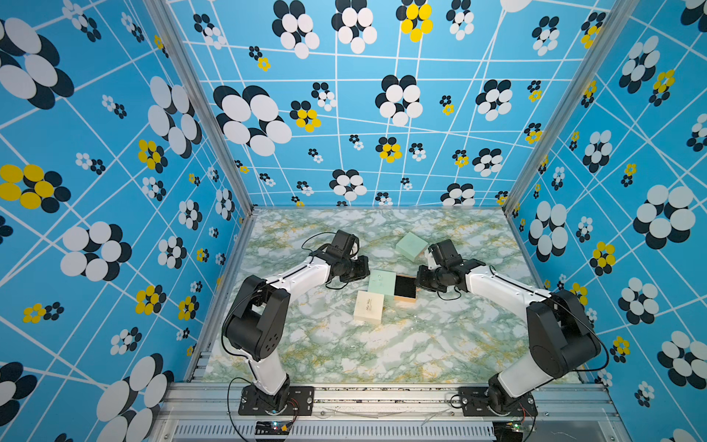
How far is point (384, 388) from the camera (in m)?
0.782
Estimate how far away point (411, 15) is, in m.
0.734
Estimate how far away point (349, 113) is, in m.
0.942
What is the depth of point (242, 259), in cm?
107.3
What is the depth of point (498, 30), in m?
0.758
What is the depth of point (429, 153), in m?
1.060
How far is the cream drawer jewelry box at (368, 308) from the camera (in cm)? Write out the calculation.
Edges: (354, 306), (382, 309)
Physical span ≈ 9.3 cm
Span in the image = √((382 - 354)² + (309 - 306)²) = 28 px
Focal length ≈ 270 px
Depth = focal length · physical span / span in the image = 270 · 9.3 / 28 = 89.7 cm
